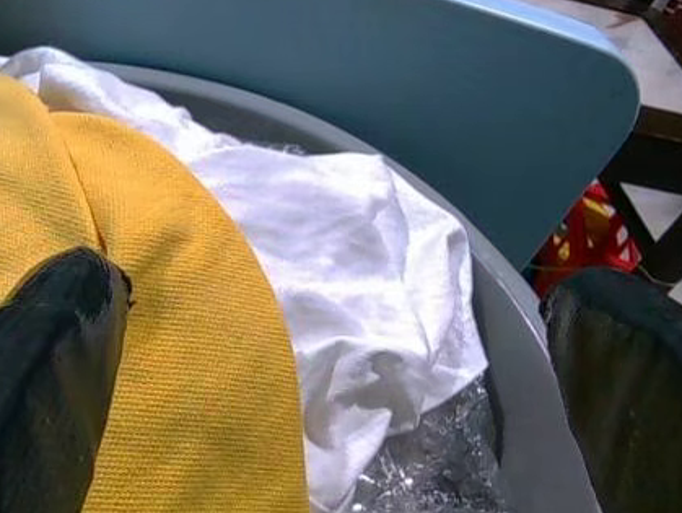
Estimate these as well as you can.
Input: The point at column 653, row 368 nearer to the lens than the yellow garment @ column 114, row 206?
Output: Yes.
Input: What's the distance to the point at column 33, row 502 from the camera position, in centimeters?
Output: 6.6
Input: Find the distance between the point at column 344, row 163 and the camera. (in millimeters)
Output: 213
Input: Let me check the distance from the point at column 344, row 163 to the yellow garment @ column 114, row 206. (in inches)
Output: 3.5
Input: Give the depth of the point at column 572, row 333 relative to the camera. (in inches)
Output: 3.9
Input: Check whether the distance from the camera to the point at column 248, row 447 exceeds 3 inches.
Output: Yes.
